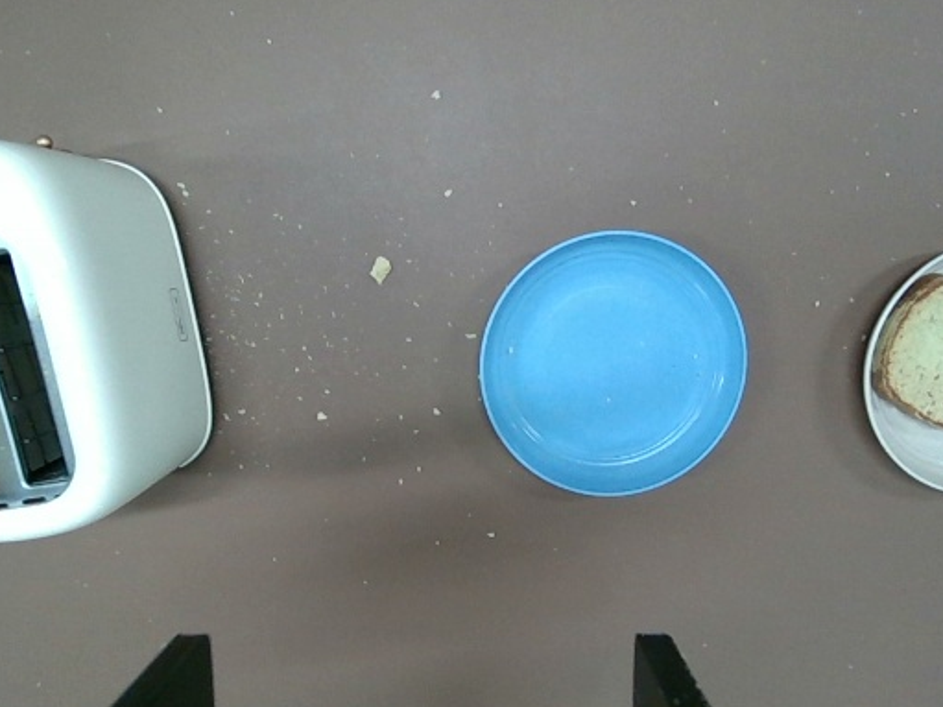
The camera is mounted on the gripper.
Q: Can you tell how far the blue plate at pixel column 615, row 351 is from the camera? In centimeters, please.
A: 54.7 centimeters
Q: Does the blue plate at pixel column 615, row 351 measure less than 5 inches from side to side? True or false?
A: False
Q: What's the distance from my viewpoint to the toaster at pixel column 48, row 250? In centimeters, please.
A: 37.7 centimeters
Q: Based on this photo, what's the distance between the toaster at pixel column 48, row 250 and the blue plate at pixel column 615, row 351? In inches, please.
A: 14.9 inches
